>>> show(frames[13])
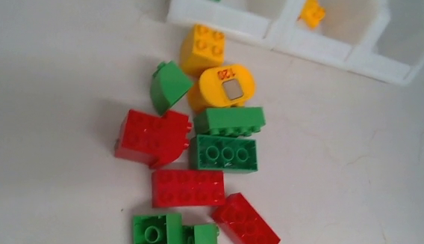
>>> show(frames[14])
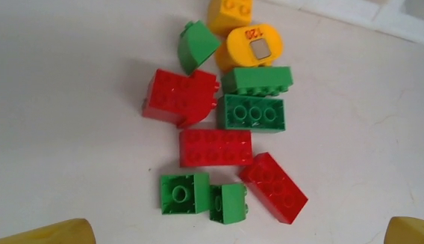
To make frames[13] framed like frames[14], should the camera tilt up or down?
down

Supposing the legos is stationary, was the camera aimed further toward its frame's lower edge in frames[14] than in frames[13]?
yes

